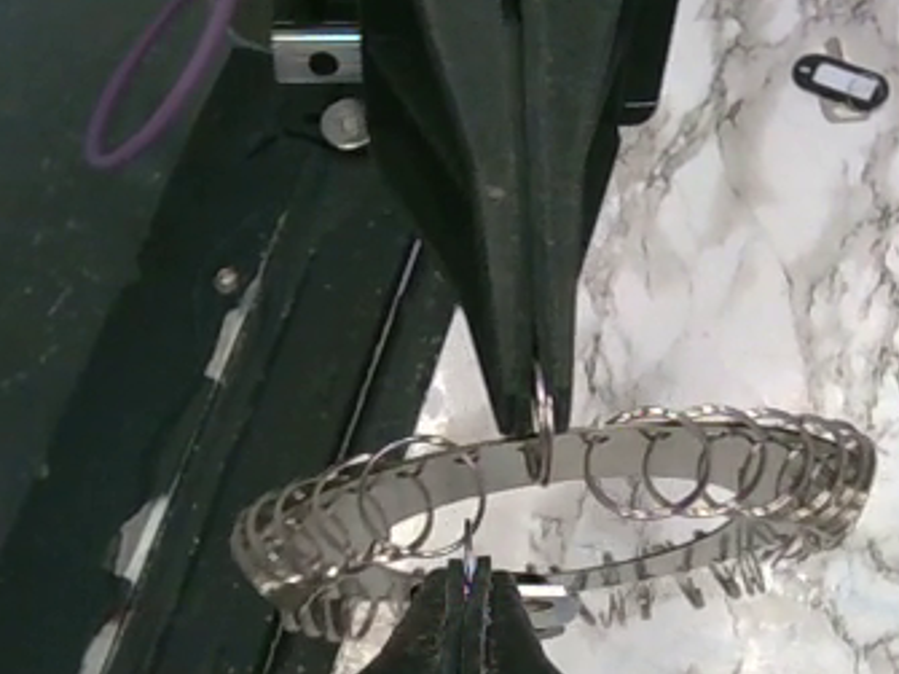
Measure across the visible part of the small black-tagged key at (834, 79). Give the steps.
Real size ≈ 4.8 cm
Edge pixels: (794, 65), (885, 98)
Size in pixels = √((885 - 794)² + (98 - 65)²) = 97 px
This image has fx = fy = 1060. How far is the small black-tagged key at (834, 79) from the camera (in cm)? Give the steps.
Depth = focal length · real size / size in pixels = 1060 · 4.8 / 97 = 52.5 cm
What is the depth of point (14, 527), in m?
0.452
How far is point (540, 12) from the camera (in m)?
0.159
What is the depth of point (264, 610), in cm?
43.8
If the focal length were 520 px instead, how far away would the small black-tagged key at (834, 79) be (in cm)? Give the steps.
Depth = focal length · real size / size in pixels = 520 · 4.8 / 97 = 25.7 cm
